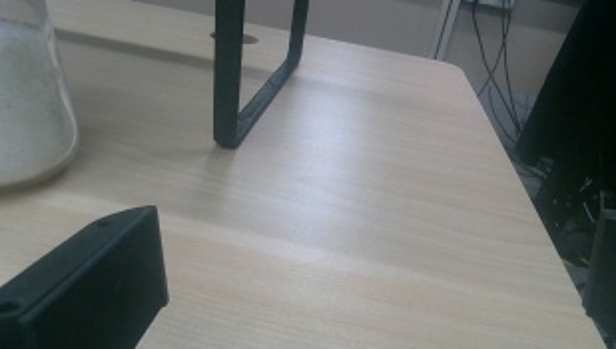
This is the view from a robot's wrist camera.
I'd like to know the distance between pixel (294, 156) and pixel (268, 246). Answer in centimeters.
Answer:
9.7cm
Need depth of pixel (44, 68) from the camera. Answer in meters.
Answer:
0.221m
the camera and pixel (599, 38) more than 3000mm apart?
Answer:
no
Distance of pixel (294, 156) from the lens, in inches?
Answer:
11.6in
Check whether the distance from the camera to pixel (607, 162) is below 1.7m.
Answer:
yes
